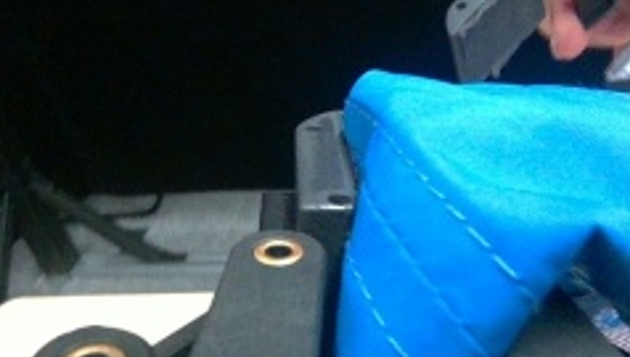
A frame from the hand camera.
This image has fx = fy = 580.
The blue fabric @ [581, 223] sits 6.1 cm from the camera.
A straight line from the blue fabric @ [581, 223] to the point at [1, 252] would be 161.2 cm long.
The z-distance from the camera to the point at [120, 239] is 154.7 cm.
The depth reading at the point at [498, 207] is 6.1 cm.
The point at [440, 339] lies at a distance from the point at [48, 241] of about 166.6 cm.
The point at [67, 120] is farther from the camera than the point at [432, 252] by 158.1 cm.
